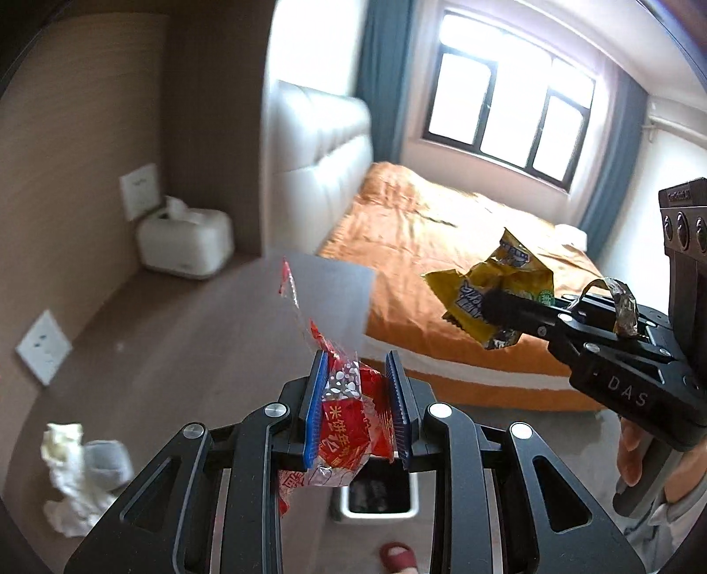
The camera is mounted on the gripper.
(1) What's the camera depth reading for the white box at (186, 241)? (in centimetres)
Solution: 35.3
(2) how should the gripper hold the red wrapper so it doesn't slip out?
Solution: pinch it firmly between both jaws
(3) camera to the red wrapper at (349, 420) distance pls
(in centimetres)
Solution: 10.1
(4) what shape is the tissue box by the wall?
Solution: it's a boxy shape with rounded corners.
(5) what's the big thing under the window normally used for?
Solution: sleeping or resting
